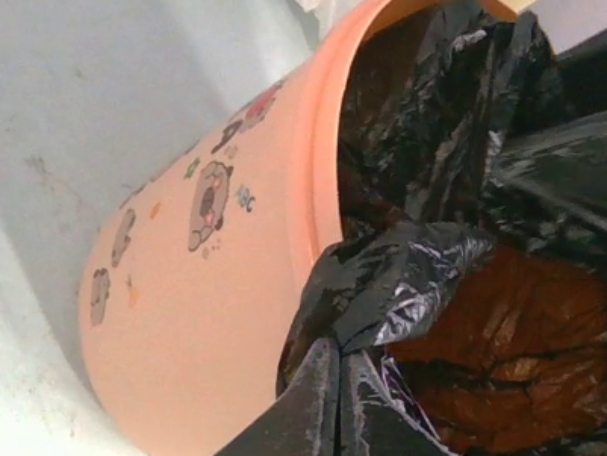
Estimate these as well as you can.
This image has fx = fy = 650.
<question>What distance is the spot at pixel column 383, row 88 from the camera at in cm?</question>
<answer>roughly 26.8 centimetres</answer>
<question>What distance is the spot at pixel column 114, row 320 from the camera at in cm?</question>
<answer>roughly 33.0 centimetres</answer>
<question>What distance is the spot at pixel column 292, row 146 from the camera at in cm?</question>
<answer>roughly 21.6 centimetres</answer>
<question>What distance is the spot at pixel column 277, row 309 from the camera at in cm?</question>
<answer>roughly 22.1 centimetres</answer>
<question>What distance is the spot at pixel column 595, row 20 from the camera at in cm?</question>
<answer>roughly 75.0 centimetres</answer>
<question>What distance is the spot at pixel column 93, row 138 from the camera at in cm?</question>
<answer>roughly 42.9 centimetres</answer>
